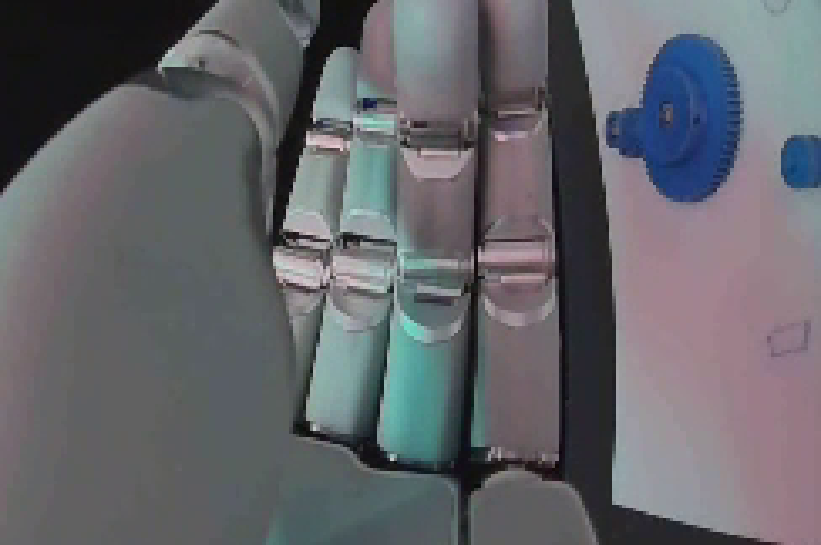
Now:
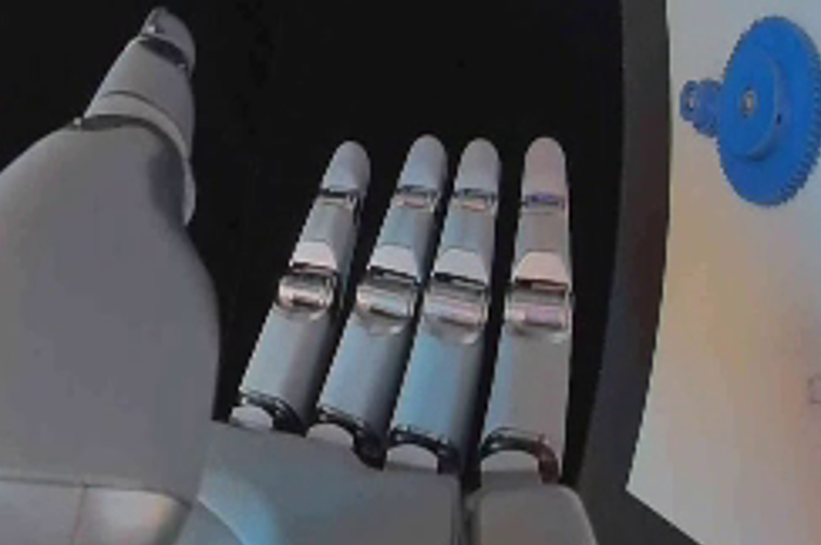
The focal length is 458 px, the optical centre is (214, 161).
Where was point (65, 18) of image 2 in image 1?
[10, 136]
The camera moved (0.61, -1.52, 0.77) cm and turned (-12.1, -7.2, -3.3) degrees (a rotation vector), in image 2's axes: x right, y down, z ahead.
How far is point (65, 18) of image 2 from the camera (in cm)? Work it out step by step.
Match in image 1: (10, 136)
Lens distortion: too large to triangulate
Depth ≈ 79.7 cm
